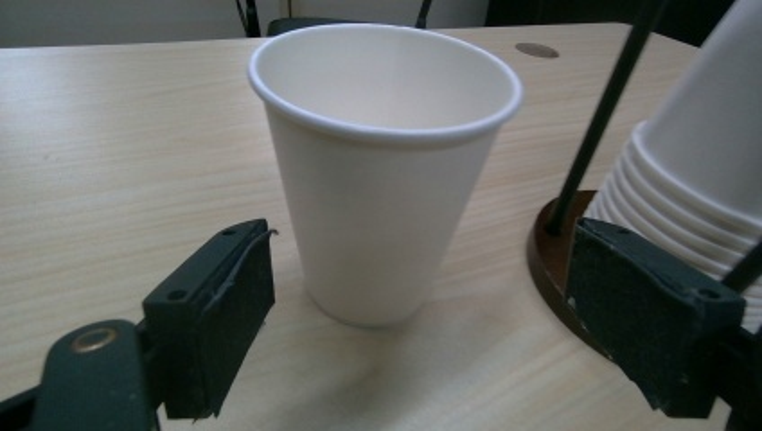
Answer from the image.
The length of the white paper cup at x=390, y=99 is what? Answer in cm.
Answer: Around 9.0 cm long.
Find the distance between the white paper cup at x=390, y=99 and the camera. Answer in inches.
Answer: 5.9 in or so.
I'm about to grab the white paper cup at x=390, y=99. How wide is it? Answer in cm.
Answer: Best guess: 6.0 cm.
